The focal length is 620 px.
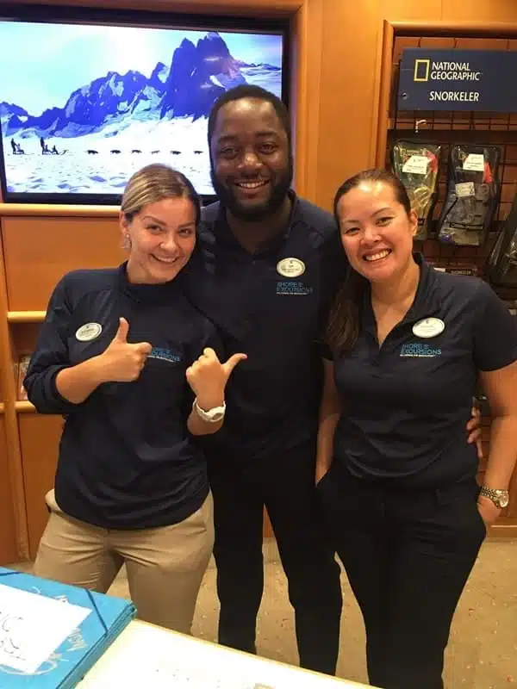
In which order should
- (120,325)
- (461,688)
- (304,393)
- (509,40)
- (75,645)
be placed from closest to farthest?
(75,645), (120,325), (304,393), (461,688), (509,40)

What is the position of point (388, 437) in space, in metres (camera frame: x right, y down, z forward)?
(0.28, 0.20, 1.36)

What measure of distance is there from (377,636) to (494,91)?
6.21 feet

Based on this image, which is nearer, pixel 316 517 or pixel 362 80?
pixel 316 517

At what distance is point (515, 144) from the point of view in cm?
242

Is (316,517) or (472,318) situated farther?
(316,517)

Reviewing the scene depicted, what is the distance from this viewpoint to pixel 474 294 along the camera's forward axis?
1321 millimetres

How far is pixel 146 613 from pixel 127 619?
1.15ft

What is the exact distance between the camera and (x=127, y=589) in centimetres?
244

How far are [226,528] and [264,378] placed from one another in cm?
50

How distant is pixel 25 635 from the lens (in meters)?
0.98

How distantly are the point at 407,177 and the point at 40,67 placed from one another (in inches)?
55.5

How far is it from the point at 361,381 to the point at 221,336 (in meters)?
0.36

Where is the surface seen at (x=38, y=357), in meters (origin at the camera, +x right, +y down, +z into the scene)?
(-0.48, 0.03, 1.36)

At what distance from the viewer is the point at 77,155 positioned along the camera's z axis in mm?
2367

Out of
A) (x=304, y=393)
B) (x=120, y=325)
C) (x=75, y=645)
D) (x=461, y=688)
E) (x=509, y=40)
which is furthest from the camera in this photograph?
(x=509, y=40)

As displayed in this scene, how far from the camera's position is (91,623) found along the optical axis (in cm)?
101

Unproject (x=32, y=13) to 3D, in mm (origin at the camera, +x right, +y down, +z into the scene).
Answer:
(-802, -1175, 2199)

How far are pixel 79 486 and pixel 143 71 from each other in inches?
64.3

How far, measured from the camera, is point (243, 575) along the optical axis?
1.82 meters

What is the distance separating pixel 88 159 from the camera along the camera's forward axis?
2.37 metres

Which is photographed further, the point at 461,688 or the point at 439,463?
the point at 461,688

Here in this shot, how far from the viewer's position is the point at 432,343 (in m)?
1.31
